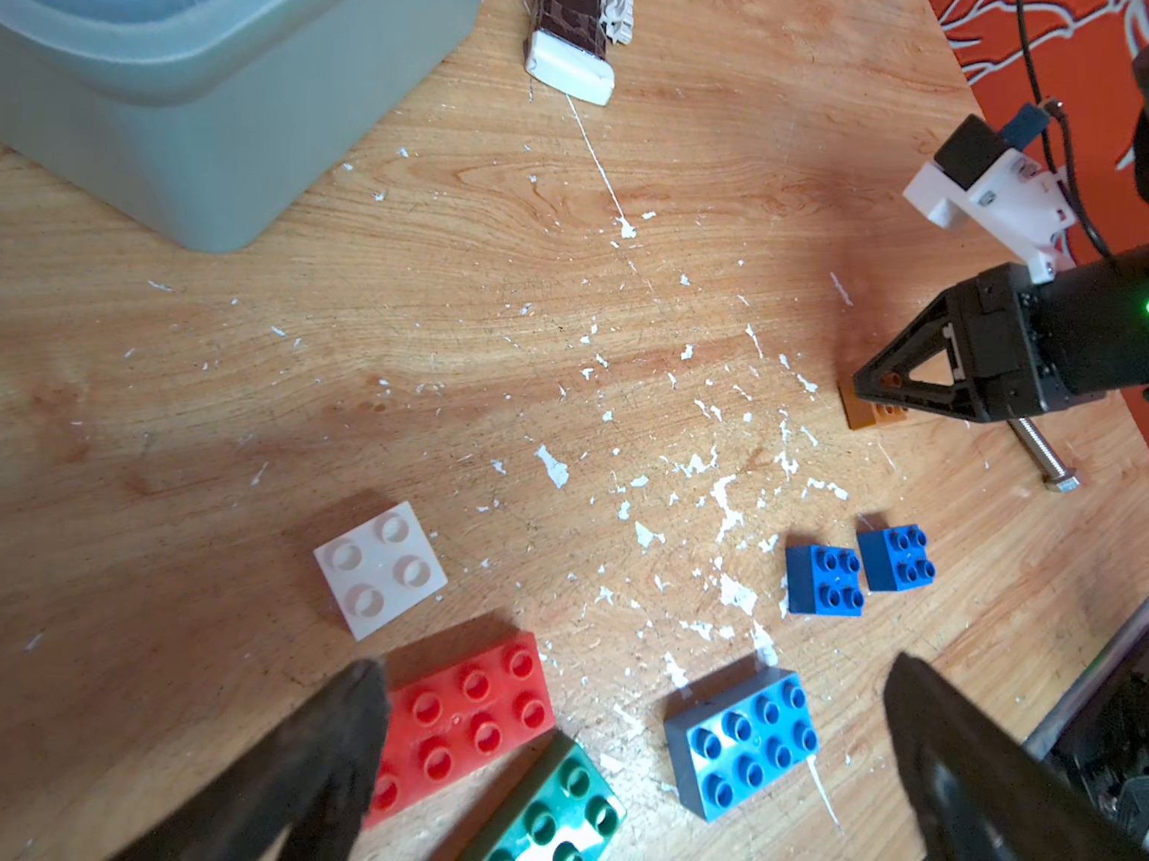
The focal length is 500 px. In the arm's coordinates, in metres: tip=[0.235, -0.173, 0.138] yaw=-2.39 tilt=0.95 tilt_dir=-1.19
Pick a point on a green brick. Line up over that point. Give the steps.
Green brick: pixel (558, 821)
Where the gripper would land: (500, 650)
Error right in the image ≈ 0.024 m
Error up in the image ≈ -0.049 m
Image right, in the arm's axes = (cos(yaw), sin(yaw)) = (cos(-2.39), sin(-2.39)) = (-0.731, -0.683)
Image up, in the arm's axes = (-sin(yaw), cos(yaw)) = (0.683, -0.731)
Move = error right × image right + error up × image up = 0.024 × (-0.731, -0.683) + (-0.049) × (0.683, -0.731) = (-0.051, 0.019) m
New position = tip + move = (0.235, -0.173) + (-0.051, 0.019) = (0.184, -0.154) m
Distance to move = √((-0.051)² + 0.019²) = 0.054 m
Already lined up (within 0.02 m)? 0.054 ≥ 0.02, so no
